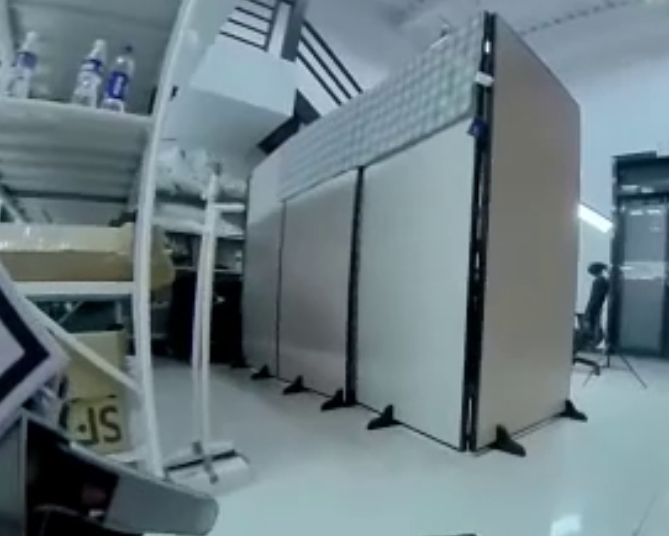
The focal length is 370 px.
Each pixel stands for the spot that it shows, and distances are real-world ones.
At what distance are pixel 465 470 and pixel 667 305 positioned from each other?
5.03 m

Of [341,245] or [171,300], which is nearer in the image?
[341,245]

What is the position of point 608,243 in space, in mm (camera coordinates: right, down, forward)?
(4063, -569, 4716)

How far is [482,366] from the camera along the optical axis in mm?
1267

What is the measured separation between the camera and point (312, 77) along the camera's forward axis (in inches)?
182.54

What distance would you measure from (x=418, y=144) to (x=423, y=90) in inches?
10.61

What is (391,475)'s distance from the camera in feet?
3.69

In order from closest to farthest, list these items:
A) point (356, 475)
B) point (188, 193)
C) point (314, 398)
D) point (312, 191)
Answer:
point (356, 475)
point (314, 398)
point (312, 191)
point (188, 193)

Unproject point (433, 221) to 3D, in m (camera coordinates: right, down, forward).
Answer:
(0.395, -0.202, 1.535)

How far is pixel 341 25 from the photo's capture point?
5.87 metres

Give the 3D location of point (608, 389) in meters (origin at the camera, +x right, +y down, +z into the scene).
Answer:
(2.064, 0.888, 2.223)

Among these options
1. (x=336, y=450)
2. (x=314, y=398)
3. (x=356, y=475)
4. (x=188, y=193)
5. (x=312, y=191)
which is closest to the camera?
(x=356, y=475)

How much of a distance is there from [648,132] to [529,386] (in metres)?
5.35

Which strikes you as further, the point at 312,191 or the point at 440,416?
the point at 312,191

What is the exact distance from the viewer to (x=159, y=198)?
4.25 m

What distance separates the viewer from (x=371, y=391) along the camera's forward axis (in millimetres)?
1873

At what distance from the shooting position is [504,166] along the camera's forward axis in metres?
1.38

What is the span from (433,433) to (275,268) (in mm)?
1918

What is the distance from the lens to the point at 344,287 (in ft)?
7.11

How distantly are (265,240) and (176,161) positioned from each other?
1.90 m

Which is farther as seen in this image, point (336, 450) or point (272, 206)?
point (272, 206)

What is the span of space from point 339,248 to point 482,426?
1325mm

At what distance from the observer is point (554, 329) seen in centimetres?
158.1
